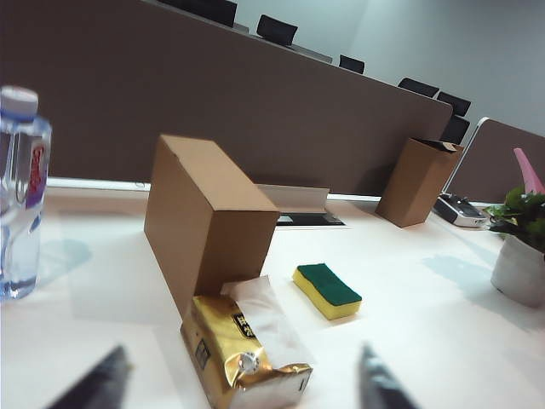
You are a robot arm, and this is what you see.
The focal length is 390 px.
(1) Need to know the nearer one: the spot at pixel (25, 206) or the spot at pixel (394, 260). Tell me briefly.
Solution: the spot at pixel (25, 206)
(2) Need depth of the spot at pixel (524, 61) from the camera. Tell me briefly.
Solution: The spot at pixel (524, 61) sits about 3647 mm away.
(3) The spot at pixel (369, 191) — depth? Tell me briefly.
Solution: It's roughly 1175 mm from the lens.
